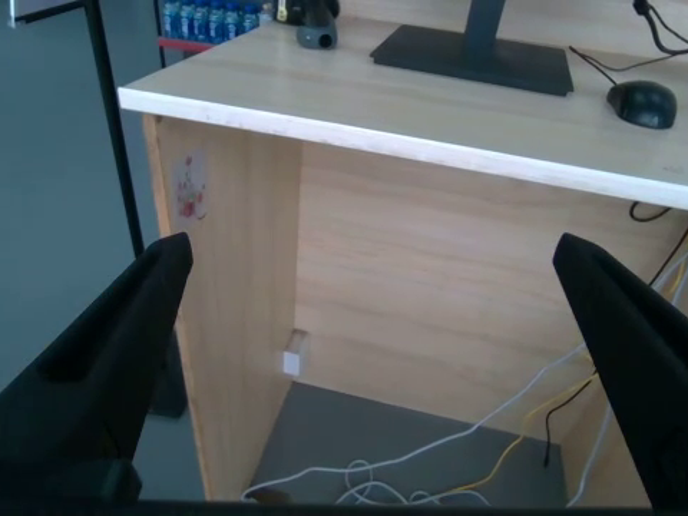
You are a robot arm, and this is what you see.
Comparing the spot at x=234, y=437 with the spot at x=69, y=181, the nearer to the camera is the spot at x=234, y=437.
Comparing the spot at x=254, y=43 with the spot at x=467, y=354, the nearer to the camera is the spot at x=254, y=43.
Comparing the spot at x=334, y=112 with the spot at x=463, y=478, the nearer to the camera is the spot at x=334, y=112.
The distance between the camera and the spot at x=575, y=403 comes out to 106.4 centimetres.
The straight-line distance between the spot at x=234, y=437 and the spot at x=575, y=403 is 76.4 centimetres.
